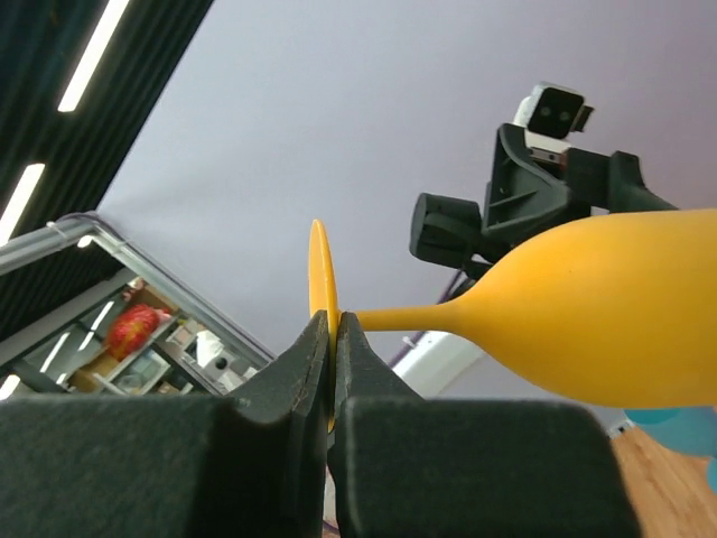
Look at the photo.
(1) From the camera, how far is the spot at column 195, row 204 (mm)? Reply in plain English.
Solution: Roughly 763 mm from the viewpoint.
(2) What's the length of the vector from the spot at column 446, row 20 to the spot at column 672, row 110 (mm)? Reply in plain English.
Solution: Close to 339 mm.
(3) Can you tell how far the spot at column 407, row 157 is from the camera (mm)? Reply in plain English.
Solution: The camera is 680 mm from the spot at column 407, row 157.
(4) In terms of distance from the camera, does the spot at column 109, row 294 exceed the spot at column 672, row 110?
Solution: yep
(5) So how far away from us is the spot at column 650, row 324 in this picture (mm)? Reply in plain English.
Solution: That's 123 mm.
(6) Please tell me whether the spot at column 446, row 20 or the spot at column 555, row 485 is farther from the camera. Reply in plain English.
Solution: the spot at column 446, row 20
